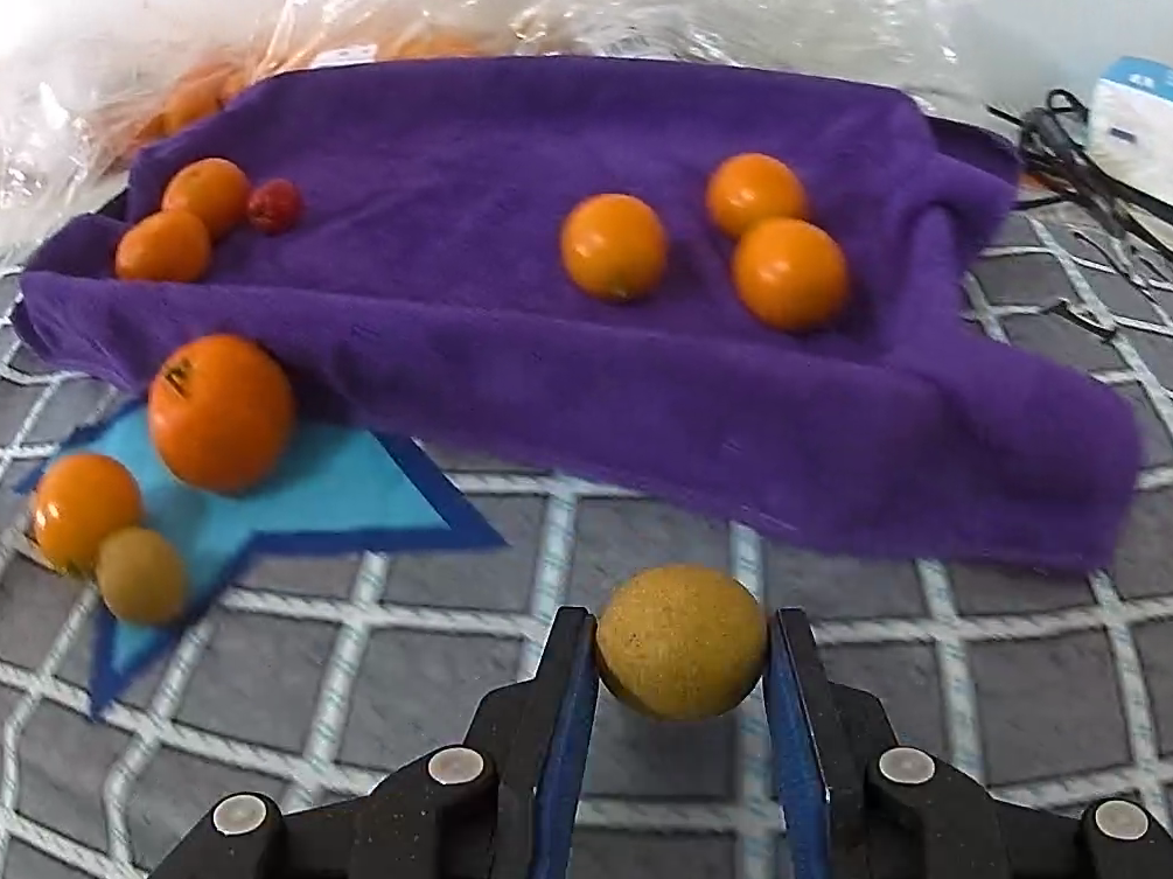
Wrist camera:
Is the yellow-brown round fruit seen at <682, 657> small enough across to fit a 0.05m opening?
Yes

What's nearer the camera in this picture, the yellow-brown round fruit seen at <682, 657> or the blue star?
The yellow-brown round fruit

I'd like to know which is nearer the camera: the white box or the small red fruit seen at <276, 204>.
The small red fruit

